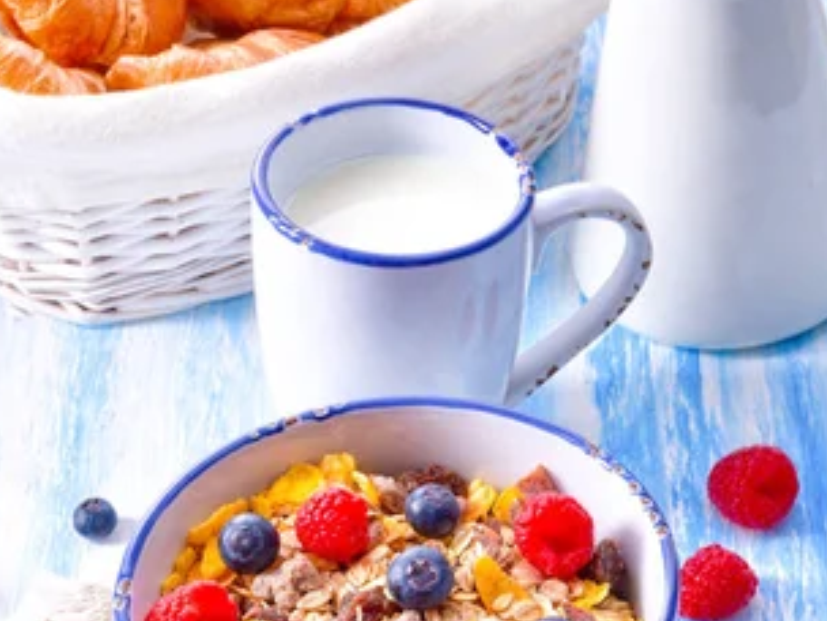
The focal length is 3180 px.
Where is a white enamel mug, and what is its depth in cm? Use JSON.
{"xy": [417, 290], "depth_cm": 89.3}
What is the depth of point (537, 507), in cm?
82.2
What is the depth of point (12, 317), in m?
1.040
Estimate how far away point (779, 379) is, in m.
0.992
